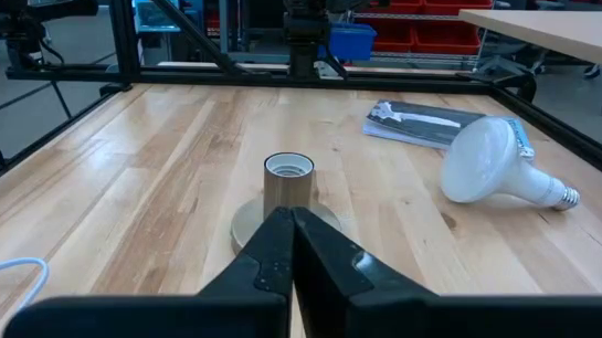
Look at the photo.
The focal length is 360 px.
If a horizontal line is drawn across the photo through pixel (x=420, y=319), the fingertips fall above it.
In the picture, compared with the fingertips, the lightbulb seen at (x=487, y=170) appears higher.
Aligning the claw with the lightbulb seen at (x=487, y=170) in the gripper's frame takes 8.1 inches right and 2.9 inches down.
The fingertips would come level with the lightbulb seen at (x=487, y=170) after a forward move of 8.3 inches.
